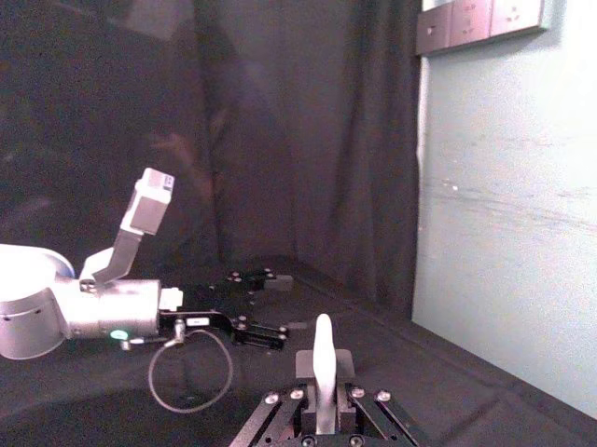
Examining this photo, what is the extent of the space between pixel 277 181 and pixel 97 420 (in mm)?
613

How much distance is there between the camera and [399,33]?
2.740ft

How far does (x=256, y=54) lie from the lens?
786 mm

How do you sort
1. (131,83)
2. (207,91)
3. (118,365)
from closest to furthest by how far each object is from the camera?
(118,365) < (131,83) < (207,91)

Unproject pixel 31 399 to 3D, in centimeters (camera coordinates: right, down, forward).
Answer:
(-30.3, 20.0, 41.3)

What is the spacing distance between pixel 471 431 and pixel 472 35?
0.703 m

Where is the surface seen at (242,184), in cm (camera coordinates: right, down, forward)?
(-13.1, -9.3, 86.1)

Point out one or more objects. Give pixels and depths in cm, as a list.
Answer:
- dark curtain (281, 140): 85.9 cm

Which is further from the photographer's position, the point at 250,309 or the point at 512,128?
the point at 512,128

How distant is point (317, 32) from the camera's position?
0.811 metres

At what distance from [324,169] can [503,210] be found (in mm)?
403

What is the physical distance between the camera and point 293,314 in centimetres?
62.4

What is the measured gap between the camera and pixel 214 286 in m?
0.417

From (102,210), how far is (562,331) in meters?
0.932

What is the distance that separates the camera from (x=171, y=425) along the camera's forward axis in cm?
37.9

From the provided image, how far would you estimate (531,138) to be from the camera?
0.692 m

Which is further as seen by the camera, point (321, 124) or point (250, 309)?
point (321, 124)

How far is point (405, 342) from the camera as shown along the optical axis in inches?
21.11
